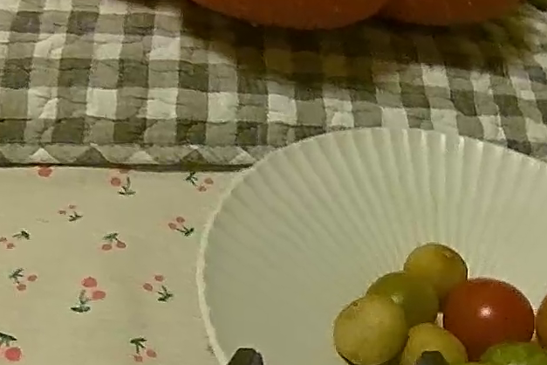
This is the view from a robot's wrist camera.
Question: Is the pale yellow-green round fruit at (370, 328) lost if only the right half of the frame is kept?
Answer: no

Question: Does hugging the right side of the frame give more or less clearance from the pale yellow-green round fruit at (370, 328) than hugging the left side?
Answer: less

